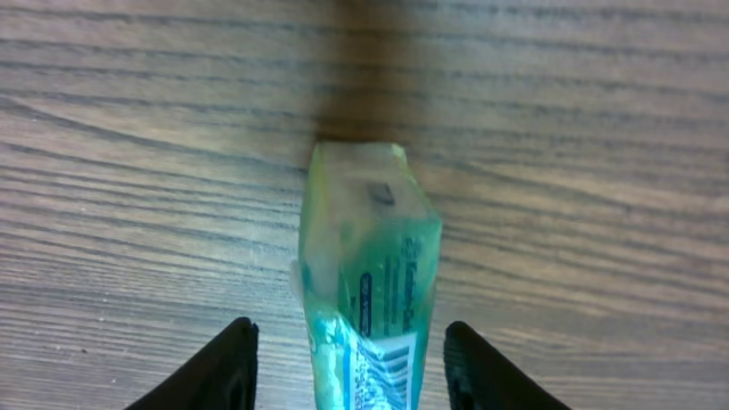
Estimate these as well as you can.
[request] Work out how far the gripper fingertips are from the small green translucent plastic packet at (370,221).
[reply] 35 mm
